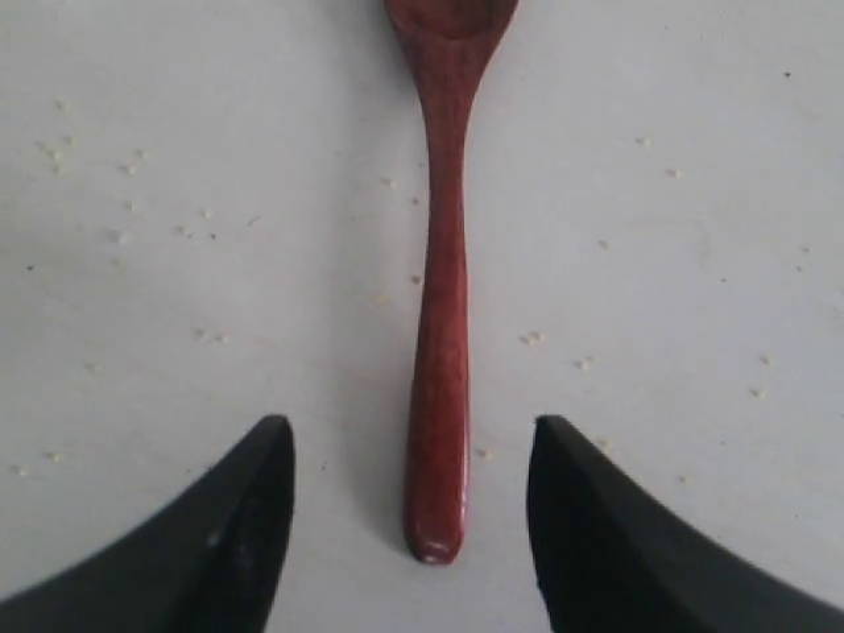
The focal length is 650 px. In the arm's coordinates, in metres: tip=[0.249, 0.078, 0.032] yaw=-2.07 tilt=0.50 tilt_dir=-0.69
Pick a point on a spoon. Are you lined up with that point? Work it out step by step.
Spoon: pixel (450, 38)
Where the gripper would land: (394, 438)
Offset right in the image ≈ 0.012 m
Offset up in the image ≈ 0.106 m
Image right, in the arm's axes = (cos(yaw), sin(yaw)) = (cos(-2.07), sin(-2.07)) = (-0.479, -0.878)
Image up, in the arm's axes = (-sin(yaw), cos(yaw)) = (0.878, -0.479)
Move = offset right * image right + offset up * image up = 0.012 * (-0.479, -0.878) + 0.106 * (0.878, -0.479) = (0.087, -0.061) m
Goal = tip + move = (0.249, 0.078) + (0.087, -0.061) = (0.336, 0.017) m
Distance to move = sqrt(0.087^2 + (-0.061)^2) = 0.106 m
Lined up (within 0.02 m)? 0.106 >= 0.02, so no
